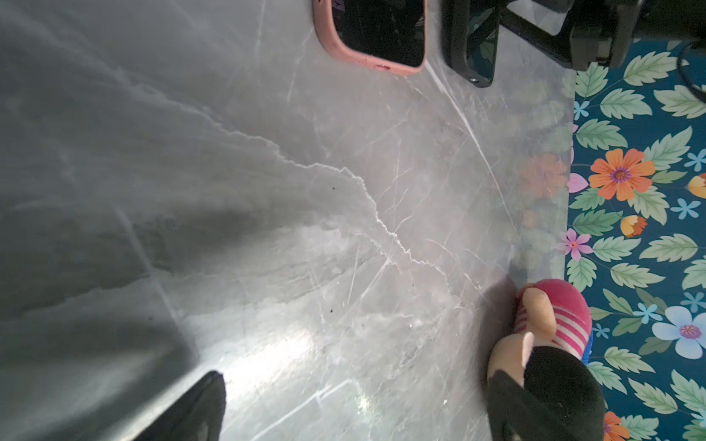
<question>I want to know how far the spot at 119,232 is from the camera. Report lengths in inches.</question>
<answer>Approximately 3.5 in.</answer>
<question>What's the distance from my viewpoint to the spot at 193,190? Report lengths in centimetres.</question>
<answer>Approximately 10.1 cm.</answer>
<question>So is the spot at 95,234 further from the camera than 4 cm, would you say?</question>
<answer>Yes.</answer>
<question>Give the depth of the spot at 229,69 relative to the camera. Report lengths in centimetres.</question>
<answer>Approximately 10.6 cm.</answer>
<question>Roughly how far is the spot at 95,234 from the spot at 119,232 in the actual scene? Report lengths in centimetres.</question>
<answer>Approximately 0.6 cm.</answer>
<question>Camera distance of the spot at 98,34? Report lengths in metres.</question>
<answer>Approximately 0.082 m.</answer>
